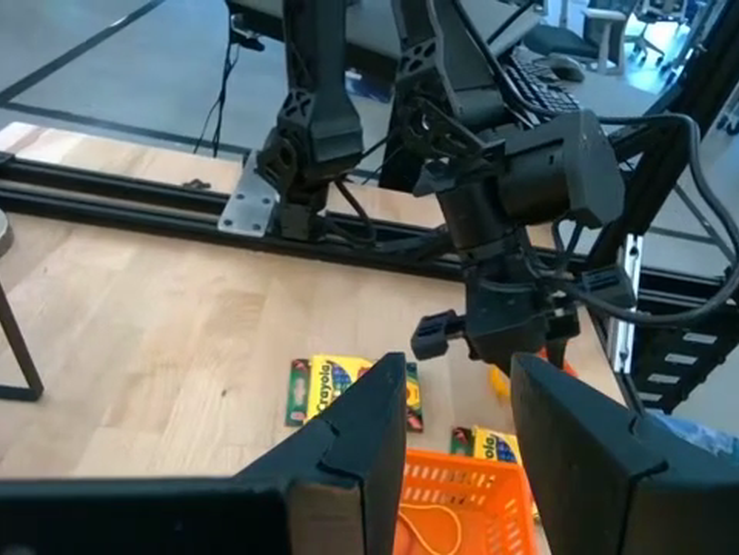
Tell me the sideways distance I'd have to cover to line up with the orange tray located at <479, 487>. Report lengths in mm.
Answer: 41 mm to the right
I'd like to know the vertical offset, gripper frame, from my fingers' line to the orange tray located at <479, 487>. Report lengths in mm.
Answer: 217 mm down
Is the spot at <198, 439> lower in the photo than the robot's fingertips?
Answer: yes
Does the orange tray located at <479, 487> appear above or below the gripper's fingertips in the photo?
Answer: below
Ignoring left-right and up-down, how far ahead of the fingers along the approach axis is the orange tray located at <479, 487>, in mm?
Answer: 201 mm
